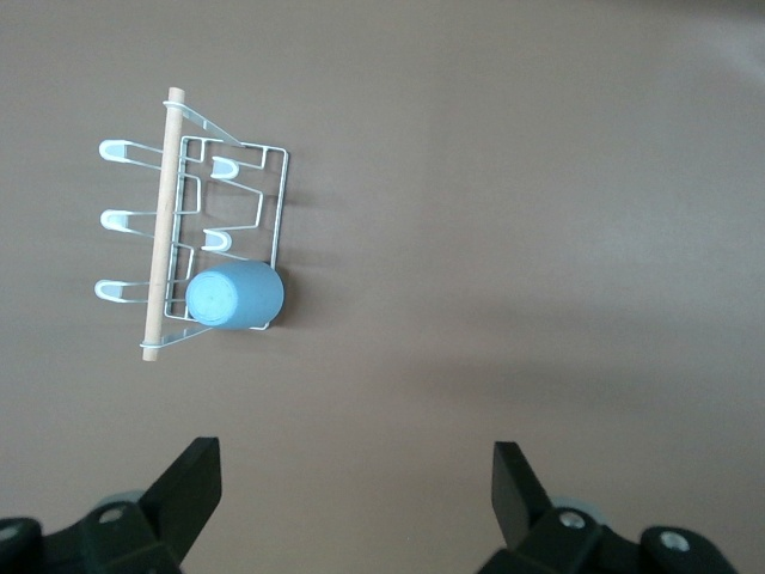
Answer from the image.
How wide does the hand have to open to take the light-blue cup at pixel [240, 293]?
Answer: 0.069 m
